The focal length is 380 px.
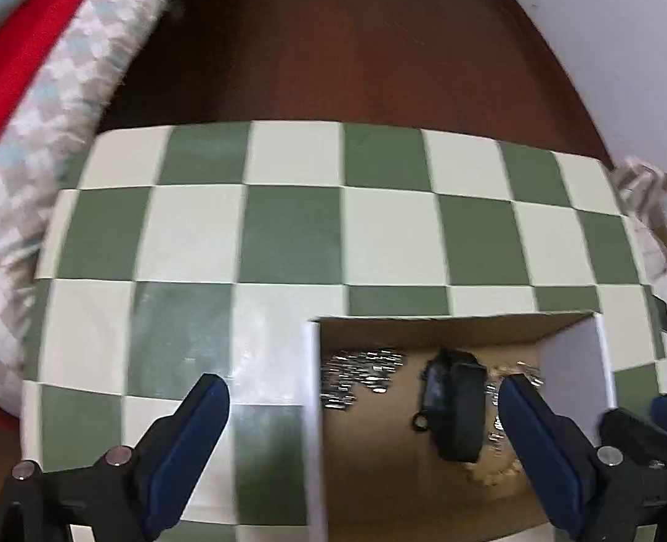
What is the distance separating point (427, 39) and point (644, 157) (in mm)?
797

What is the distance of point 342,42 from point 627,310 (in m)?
1.09

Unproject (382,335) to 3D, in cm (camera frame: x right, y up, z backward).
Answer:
(2.7, -3.5, -20.3)

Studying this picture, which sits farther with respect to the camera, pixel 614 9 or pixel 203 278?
pixel 614 9

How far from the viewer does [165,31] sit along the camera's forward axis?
3.219ft

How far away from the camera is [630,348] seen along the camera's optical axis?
260 millimetres

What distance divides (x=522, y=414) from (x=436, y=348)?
0.15 meters

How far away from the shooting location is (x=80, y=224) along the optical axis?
0.25 metres

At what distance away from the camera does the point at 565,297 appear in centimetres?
27.1

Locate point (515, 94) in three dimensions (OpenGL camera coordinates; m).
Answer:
(0.589, 0.584, -1.039)

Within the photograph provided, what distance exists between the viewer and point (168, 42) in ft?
3.15

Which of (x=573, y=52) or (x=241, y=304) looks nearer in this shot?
(x=241, y=304)

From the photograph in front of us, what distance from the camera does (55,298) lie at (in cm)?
22.8

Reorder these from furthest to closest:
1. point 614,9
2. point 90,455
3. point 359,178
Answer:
1. point 614,9
2. point 359,178
3. point 90,455

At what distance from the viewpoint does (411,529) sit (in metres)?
0.18

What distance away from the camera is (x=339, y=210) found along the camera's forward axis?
0.28 meters

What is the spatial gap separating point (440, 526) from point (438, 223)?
0.21 m

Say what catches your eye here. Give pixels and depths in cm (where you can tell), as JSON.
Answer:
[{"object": "green-and-cream checkered table", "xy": [291, 230], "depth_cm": 26.8}, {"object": "wooden bead bracelet", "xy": [494, 477]}, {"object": "open white cardboard box", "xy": [311, 446], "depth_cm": 15.2}, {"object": "black watch", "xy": [454, 406], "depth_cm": 18.5}, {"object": "silver chain", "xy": [359, 378]}]
